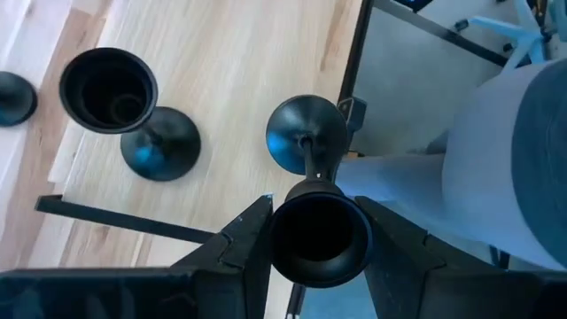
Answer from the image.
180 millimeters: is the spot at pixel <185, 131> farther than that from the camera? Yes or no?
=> yes
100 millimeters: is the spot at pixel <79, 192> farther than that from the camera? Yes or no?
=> yes
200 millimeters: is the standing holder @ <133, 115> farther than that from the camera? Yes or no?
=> no
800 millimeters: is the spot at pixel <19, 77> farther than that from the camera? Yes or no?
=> no
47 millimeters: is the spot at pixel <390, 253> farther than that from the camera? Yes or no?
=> yes
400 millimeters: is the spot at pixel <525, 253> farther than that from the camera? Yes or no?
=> yes
